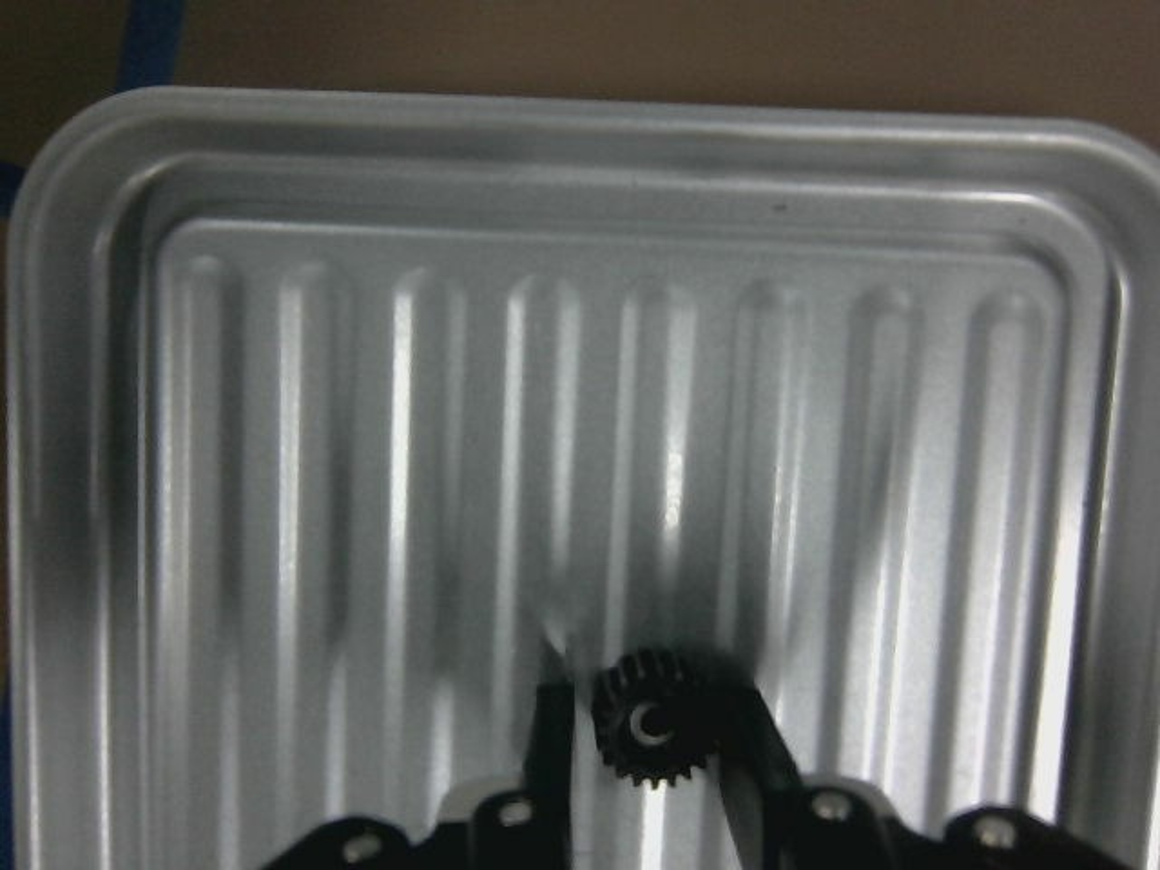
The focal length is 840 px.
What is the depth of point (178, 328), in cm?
14.7
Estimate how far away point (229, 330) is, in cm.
14.7
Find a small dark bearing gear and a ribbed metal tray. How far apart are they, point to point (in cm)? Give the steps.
Small dark bearing gear: pixel (655, 734), depth ≈ 14.7 cm
Ribbed metal tray: pixel (401, 390), depth ≈ 14.7 cm
Gap in the image plane ≈ 7.5 cm
Depth gap = 14.7 - 14.7 = 0.0 cm
Distance = √(gap in the image plane² + depth gap²) = √(7.5² + 0.0²) = 7.5 cm
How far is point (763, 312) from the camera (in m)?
0.14
